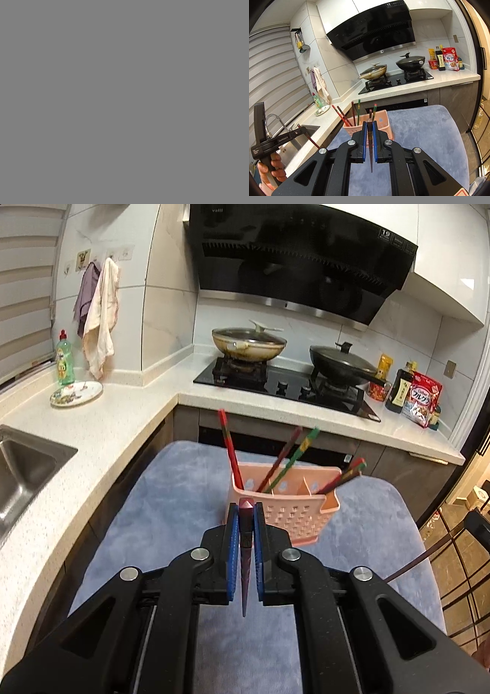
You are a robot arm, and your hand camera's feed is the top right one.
Q: Is point (333, 81) further back in the scene than point (398, 69)?
A: nope
Q: Depth order question: does point (373, 38) come after point (438, 83) going away from the camera?
A: yep
Q: distance from camera to point (388, 147)? (Unit: inches)
A: 2.8 inches
